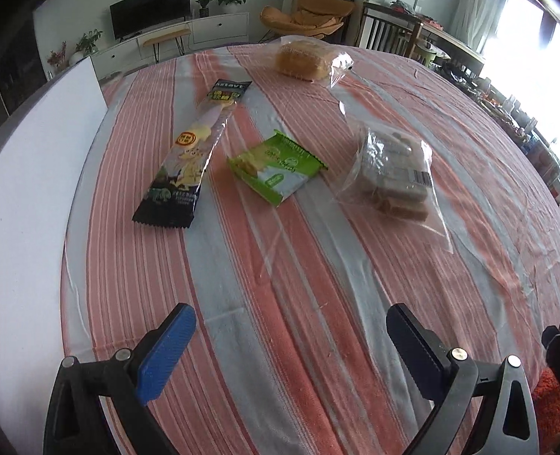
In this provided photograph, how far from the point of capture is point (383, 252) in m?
0.142

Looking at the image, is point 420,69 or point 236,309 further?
point 420,69

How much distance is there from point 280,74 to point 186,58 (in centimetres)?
22.9

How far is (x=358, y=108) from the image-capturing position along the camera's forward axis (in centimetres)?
24.1

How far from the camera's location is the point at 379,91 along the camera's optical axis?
0.930 ft

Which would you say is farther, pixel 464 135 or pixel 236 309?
pixel 464 135

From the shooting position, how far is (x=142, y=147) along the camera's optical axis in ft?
0.620

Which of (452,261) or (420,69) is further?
(420,69)

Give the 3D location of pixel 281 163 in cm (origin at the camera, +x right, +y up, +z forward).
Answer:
(0.1, 4.7, 16.6)

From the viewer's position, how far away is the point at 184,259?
133mm

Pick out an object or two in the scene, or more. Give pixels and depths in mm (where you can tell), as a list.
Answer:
- long dark snack bar [192, 150]: 165 mm
- green packet [277, 166]: 164 mm
- white board [29, 207]
- striped tablecloth [286, 281]: 130 mm

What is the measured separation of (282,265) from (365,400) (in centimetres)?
9.5

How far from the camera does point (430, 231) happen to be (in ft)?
0.506

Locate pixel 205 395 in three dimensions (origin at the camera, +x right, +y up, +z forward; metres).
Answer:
(-0.041, -0.088, 0.093)

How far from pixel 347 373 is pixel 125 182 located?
0.720 ft

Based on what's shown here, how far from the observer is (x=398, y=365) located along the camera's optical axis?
0.103m

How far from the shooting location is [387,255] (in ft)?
0.464

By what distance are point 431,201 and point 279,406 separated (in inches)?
6.64
